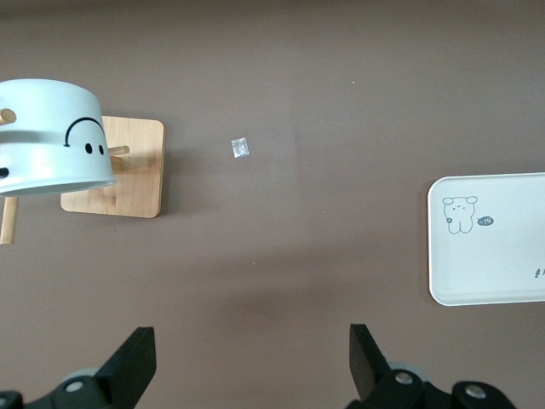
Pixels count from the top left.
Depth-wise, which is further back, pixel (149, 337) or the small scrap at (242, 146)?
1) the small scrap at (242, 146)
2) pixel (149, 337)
1) the small scrap at (242, 146)

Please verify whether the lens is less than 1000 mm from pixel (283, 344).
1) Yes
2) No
1) Yes

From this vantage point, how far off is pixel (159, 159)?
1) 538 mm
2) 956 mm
1) 538 mm

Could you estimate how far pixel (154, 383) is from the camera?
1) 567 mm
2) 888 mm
1) 567 mm

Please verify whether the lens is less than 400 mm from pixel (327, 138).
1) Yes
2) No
2) No

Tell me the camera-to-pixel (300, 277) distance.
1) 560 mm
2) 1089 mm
1) 560 mm

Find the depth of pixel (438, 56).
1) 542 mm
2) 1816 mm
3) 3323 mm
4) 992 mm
1) 542 mm

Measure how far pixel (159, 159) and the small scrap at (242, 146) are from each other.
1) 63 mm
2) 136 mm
2) 136 mm

